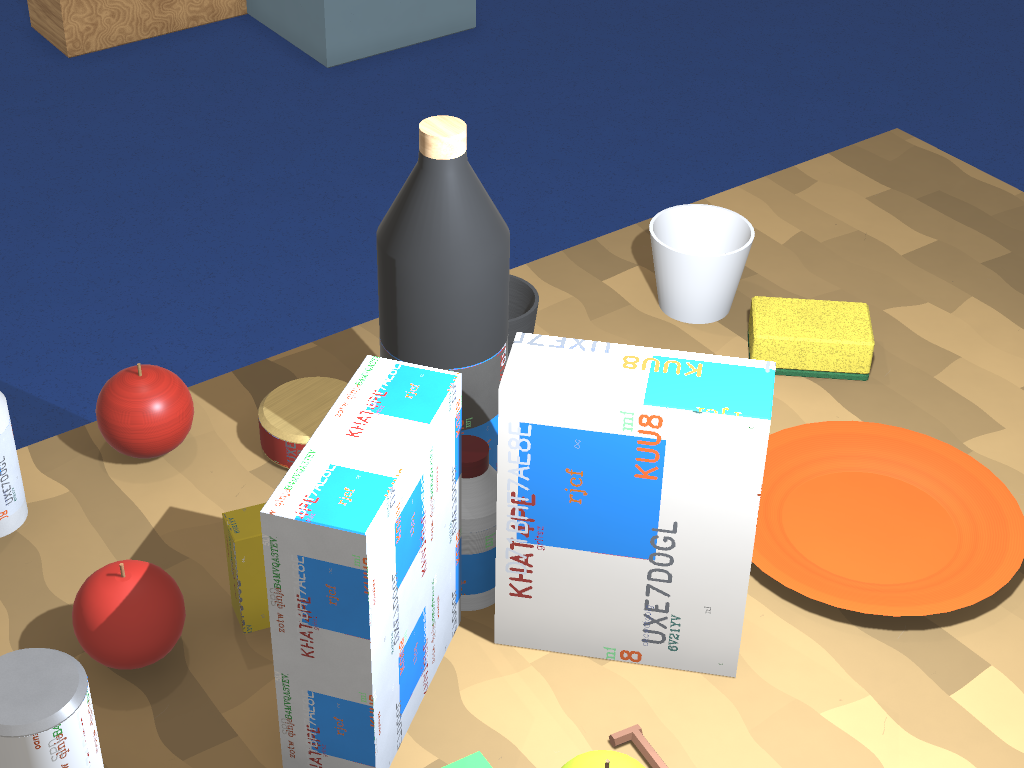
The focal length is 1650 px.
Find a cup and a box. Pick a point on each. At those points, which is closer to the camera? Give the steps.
Cup: pixel (697, 276), depth: about 138.8 cm
Box: pixel (628, 500), depth: about 101.3 cm
Depths: 101.3 < 138.8
Closer: box
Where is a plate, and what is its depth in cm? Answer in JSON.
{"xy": [884, 520], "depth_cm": 121.0}
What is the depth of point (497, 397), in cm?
113.2
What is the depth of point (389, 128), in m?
3.087
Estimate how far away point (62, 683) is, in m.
0.900
